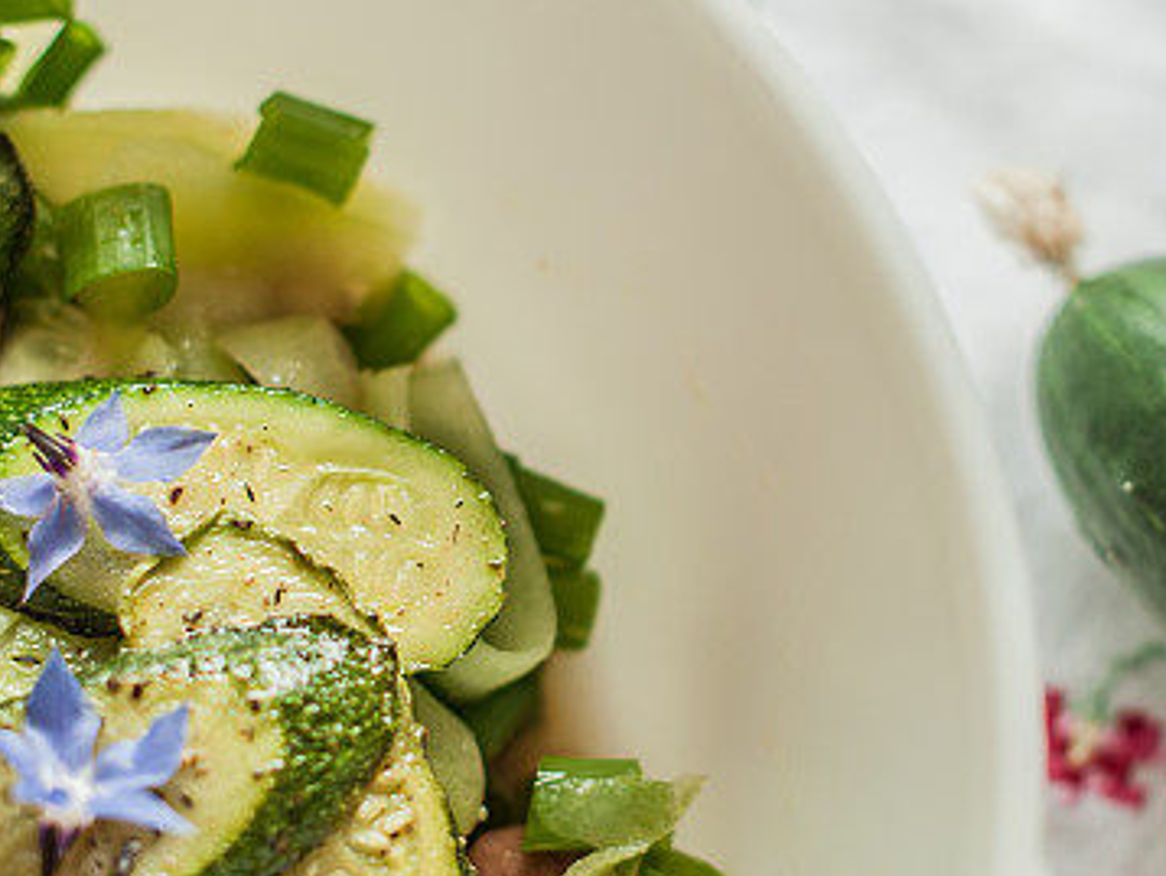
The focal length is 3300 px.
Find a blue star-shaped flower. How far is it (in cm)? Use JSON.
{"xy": [96, 490], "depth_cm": 30.5}
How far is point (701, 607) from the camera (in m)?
0.355
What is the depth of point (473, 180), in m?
0.366
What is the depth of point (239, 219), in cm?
35.2
